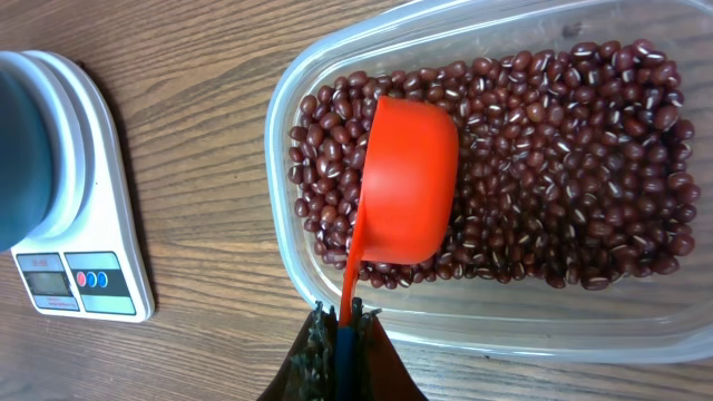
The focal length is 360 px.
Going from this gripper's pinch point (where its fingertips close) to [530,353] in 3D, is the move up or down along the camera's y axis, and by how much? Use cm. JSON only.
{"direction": "down", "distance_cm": 4.6}

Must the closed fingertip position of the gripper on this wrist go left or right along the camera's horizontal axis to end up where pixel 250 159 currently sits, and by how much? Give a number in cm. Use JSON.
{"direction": "left", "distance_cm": 6.8}

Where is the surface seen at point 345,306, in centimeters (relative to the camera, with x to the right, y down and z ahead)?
(-0.2, 2.6, 8.8)

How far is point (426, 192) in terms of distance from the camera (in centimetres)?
11.4

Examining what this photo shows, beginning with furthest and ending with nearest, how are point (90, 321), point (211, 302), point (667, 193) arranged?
point (90, 321) → point (211, 302) → point (667, 193)

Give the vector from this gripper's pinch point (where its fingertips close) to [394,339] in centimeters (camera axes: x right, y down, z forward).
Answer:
(2.5, 4.9, 12.1)

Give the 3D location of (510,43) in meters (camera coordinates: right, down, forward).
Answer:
(0.074, -0.073, 0.169)

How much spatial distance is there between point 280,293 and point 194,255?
3.06 inches

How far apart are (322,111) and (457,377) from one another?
163mm

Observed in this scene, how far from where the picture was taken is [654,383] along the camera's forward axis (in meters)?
0.17

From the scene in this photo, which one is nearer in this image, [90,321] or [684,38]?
[684,38]

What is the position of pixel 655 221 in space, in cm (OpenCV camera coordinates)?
(11.0, 0.8, 13.0)

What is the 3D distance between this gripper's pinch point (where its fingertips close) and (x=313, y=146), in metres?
0.09

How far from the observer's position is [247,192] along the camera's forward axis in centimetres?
24.3

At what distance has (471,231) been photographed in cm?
15.8

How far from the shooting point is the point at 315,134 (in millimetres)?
161

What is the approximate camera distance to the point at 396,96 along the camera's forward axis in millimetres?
155

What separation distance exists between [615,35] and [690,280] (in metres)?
0.11

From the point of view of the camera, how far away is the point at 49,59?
10.45 inches

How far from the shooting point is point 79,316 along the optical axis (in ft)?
1.04

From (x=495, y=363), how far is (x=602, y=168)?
117 mm

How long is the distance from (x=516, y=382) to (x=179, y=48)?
295 mm

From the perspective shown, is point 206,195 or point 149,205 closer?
point 206,195

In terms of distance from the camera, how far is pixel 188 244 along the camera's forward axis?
0.889 feet

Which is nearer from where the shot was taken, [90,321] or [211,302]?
[211,302]

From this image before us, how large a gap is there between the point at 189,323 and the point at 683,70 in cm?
33.3

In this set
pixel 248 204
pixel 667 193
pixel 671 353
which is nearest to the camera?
pixel 667 193
